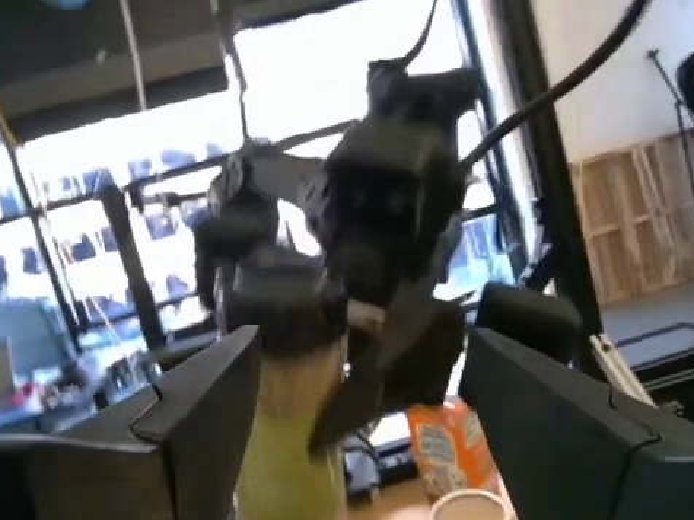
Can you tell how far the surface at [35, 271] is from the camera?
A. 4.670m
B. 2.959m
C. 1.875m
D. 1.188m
B
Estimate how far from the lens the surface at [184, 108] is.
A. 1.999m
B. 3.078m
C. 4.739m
B
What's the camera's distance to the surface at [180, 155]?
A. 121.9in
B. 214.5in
A
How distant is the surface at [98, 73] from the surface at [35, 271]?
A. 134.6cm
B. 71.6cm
A
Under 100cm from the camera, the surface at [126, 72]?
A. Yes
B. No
B
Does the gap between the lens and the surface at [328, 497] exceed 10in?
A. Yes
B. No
B
